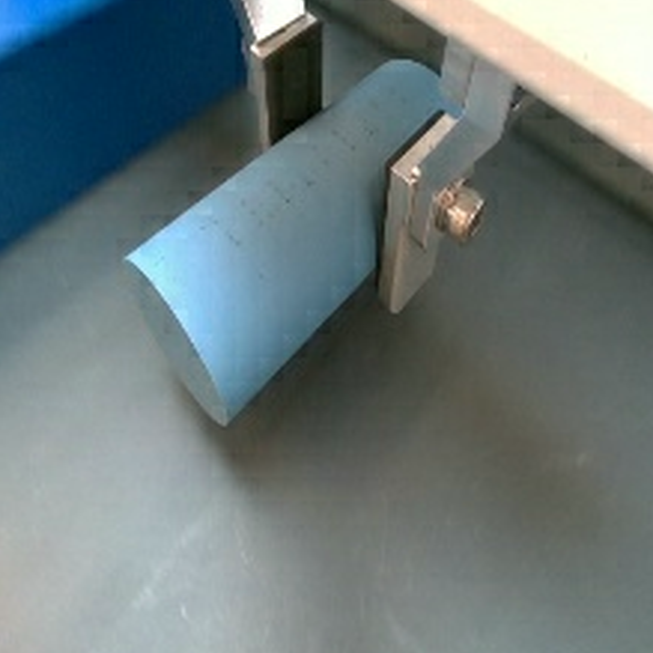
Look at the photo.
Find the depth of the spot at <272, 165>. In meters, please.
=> 0.120m
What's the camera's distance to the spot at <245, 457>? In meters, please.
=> 0.137m
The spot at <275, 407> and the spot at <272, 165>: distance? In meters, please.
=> 0.056m
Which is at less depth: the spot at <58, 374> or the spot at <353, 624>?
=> The spot at <353, 624>
